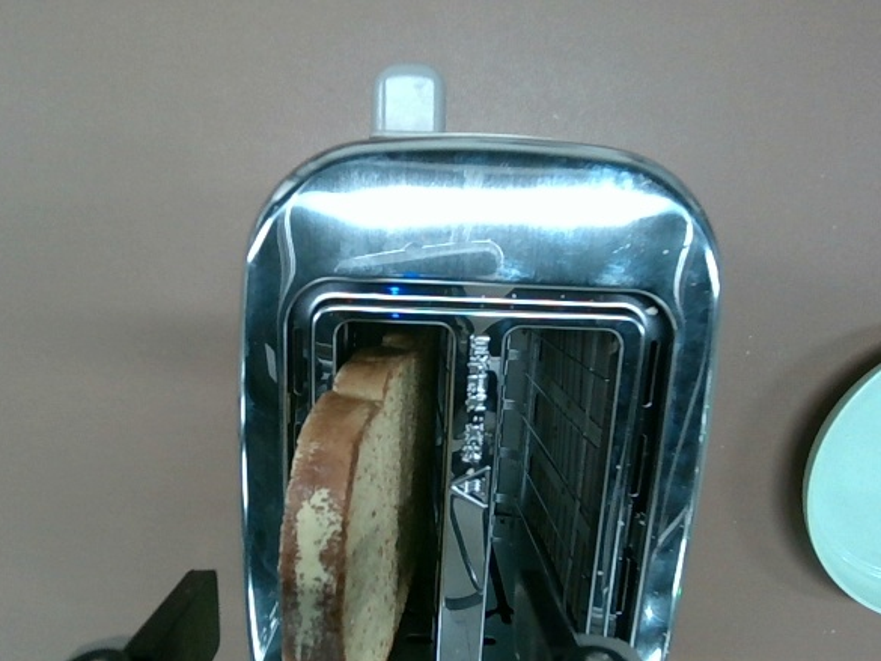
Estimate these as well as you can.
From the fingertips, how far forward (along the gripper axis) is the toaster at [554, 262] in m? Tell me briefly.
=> Approx. 0.015 m.
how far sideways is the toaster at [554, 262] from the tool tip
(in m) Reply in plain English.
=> 0.055 m to the right to line up with the toaster at [554, 262].
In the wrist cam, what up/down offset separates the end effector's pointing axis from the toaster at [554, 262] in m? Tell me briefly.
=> Roughly 0.092 m up.
